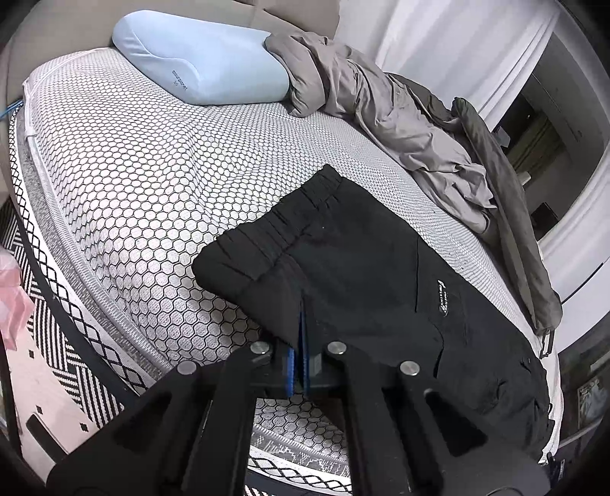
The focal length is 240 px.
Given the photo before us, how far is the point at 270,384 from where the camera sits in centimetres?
6.6

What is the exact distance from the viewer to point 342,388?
0.065 m

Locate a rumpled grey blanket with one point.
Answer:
[381, 95]

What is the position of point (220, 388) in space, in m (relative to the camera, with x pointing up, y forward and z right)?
(-0.043, 0.057, -0.023)

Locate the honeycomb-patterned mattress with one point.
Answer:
(134, 172)

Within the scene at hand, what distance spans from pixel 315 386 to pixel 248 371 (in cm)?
2.2

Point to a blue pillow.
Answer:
(202,61)

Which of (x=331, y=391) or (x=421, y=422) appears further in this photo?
(x=331, y=391)

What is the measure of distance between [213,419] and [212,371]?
25 millimetres

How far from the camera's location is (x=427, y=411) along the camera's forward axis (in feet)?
0.150

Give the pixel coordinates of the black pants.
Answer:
(366, 267)

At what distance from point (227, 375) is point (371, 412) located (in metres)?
0.045

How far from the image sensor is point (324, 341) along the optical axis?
0.087 m

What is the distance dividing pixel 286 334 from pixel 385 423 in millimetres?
55

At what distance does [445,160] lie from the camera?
589mm

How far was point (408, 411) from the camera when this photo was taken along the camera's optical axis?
0.162ft

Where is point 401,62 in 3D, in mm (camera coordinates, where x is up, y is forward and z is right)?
(1484, 1339, 820)

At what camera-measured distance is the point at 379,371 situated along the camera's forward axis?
0.069 metres

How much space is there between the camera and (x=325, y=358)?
0.076m
